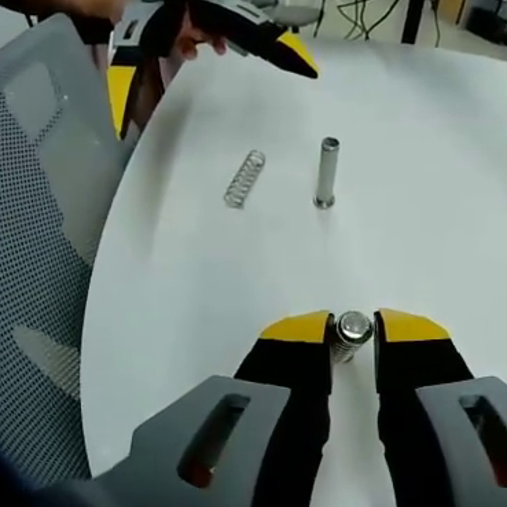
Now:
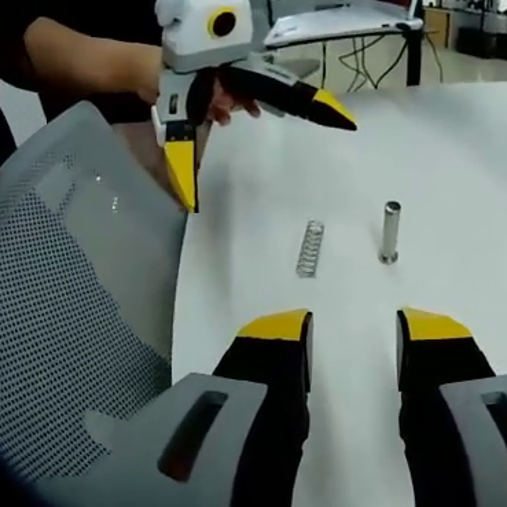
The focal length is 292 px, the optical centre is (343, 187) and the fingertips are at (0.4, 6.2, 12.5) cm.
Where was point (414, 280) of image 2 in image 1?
[347, 231]
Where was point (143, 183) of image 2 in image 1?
[102, 101]
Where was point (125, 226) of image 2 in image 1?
[80, 138]
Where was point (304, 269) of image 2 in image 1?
[233, 198]
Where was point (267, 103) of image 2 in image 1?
[231, 41]
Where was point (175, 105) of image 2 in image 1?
[131, 31]
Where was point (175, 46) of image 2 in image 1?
out of view
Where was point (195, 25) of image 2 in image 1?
out of view
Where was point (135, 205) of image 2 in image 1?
[91, 120]
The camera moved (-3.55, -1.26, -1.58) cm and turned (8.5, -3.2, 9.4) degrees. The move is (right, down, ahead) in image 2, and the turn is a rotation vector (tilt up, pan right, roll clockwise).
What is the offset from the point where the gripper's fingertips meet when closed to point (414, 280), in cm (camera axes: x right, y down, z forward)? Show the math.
Same point in image 1: (347, 231)
Lens distortion: too large to triangulate
Depth ≈ 21.9 cm
Right of the camera ≈ 5.6 cm
Down from the camera ≈ 7.4 cm
From the fingertips = (right, down, depth) - fingertips = (5.6, 7.4, 21.9) - (0.4, 6.2, 12.5) = (5.2, 1.2, 9.4) cm
Would the fingertips close on that exact spot? no
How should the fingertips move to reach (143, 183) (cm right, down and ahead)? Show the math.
Same point in image 1: (102, 101)
Lens distortion: too large to triangulate
Depth ≈ 24.8 cm
Right of the camera ≈ -20.5 cm
Down from the camera ≈ -0.4 cm
From the fingertips = (right, down, depth) - fingertips = (-20.5, -0.4, 24.8) - (0.4, 6.2, 12.5) = (-20.9, -6.6, 12.3) cm
Would the fingertips close on that exact spot? no
